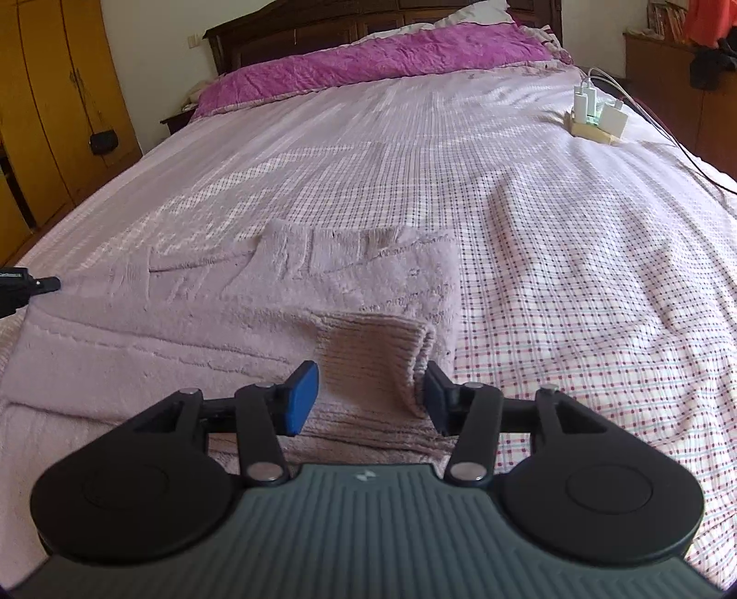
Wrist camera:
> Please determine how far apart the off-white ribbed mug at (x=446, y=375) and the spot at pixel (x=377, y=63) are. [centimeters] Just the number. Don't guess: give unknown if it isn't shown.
unknown
> What's the distance from my viewpoint to the spot at pixel (x=344, y=222)? [centimeters] Just the number.
34.5
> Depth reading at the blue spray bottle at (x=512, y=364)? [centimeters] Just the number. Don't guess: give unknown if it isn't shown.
unknown
> Find the distance between the checked bedspread at (x=575, y=286) and the camera. [centimeters] Just the number. Don't guess: give unknown if it isn't shown.
22.4
> Please report the distance between the lens and the magenta quilt at (x=368, y=57). [centimeters] Just the number. Don't guess: give unknown if it isn't shown.
122.9
